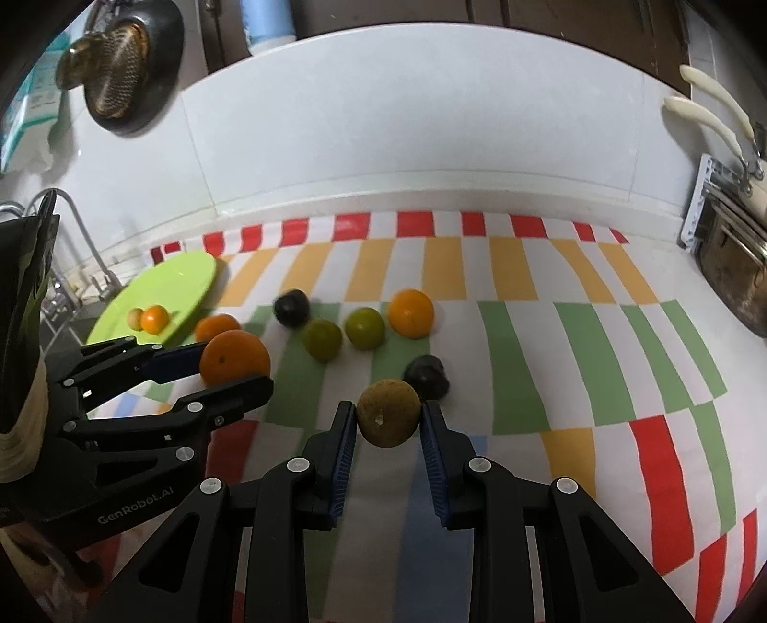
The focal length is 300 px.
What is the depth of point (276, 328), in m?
0.234
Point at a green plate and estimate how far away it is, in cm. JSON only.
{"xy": [177, 284], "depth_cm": 30.5}
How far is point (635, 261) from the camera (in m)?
0.247
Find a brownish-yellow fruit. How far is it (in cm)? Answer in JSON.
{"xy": [389, 405], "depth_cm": 10.8}
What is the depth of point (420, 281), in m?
0.258
